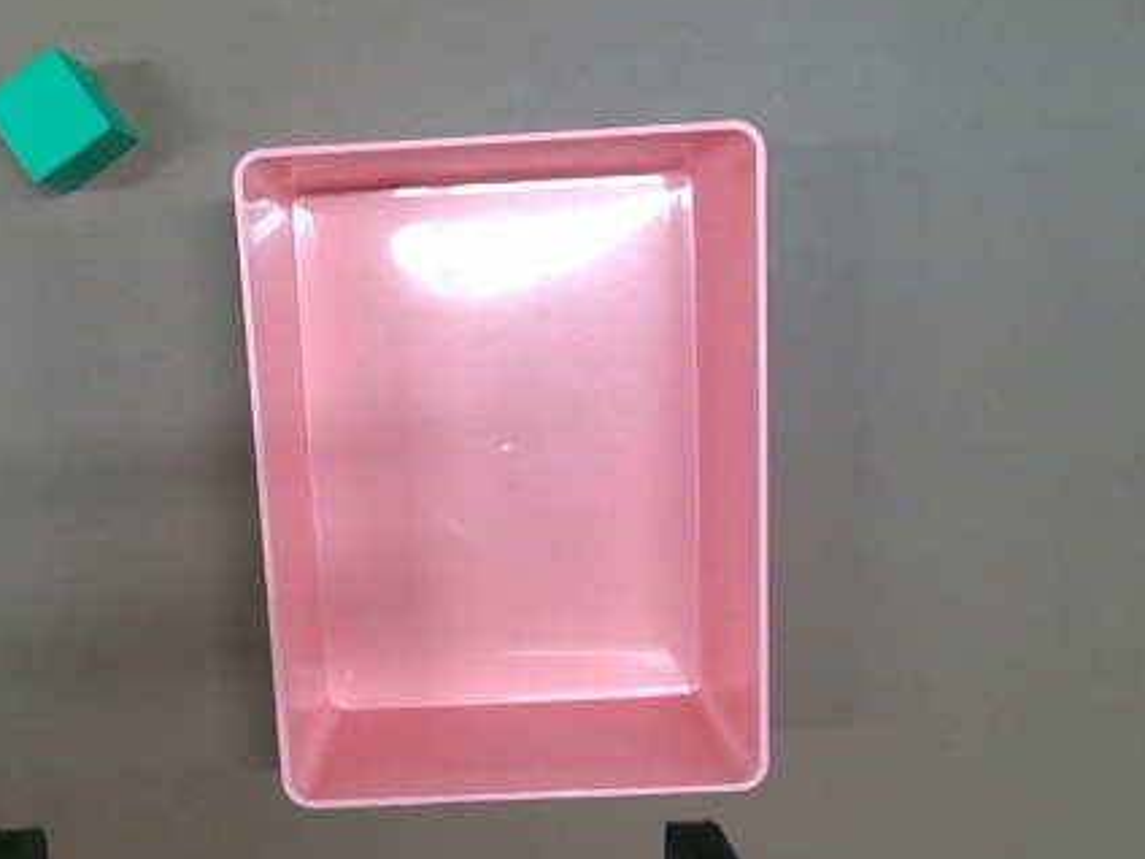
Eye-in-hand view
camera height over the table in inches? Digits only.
23.1
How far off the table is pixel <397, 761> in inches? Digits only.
2.4
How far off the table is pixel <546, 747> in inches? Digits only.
2.2
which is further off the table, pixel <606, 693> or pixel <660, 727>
pixel <660, 727>
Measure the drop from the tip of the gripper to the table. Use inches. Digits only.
17.1
